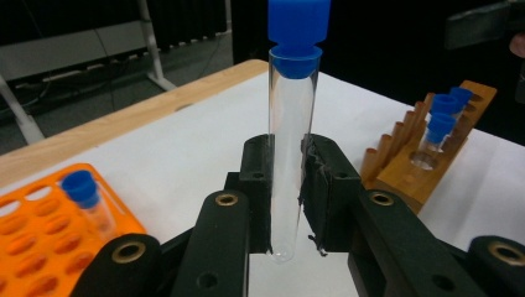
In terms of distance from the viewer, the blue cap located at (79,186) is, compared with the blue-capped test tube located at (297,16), farther.
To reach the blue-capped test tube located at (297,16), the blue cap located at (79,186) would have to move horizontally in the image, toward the right.
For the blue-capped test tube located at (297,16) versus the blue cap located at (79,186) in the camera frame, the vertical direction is up.
